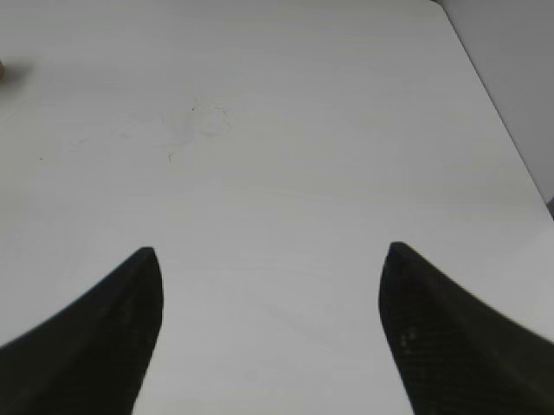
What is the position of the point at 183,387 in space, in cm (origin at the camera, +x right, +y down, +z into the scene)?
(-6.6, 13.6, 29.6)

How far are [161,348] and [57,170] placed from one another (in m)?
0.205

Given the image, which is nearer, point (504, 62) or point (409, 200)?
point (409, 200)

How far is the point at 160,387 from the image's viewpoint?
295 mm

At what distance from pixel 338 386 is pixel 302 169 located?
0.200 m

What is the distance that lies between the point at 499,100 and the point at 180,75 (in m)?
0.367

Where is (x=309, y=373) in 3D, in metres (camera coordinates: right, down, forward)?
(0.022, 0.130, 0.305)

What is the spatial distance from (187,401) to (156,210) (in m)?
0.163

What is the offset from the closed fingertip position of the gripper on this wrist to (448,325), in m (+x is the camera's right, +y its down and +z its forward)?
(0.034, 0.001, -0.037)

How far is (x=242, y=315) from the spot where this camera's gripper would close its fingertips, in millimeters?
220

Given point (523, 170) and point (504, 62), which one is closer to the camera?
point (523, 170)

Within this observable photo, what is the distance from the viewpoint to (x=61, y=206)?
1.248 feet

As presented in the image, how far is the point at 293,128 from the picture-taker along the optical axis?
0.455 m

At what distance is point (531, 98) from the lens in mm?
432

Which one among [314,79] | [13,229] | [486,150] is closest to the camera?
[13,229]

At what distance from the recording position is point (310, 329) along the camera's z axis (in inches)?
12.77

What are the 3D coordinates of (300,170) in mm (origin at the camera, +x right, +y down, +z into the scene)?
(22, -21, 420)

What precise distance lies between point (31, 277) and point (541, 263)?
423mm

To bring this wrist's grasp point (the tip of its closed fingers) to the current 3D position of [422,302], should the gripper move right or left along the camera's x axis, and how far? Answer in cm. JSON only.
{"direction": "right", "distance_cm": 3.3}

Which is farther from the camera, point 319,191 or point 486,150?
point 486,150

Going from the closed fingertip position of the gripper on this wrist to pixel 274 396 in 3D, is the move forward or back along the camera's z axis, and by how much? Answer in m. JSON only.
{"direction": "forward", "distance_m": 0.174}

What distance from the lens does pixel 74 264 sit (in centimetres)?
34.7

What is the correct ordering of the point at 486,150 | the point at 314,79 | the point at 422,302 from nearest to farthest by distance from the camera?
the point at 422,302, the point at 486,150, the point at 314,79

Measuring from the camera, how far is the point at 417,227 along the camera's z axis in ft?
1.264

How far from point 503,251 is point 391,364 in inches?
5.91

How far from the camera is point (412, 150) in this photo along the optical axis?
444mm

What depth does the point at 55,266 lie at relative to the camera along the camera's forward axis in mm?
345
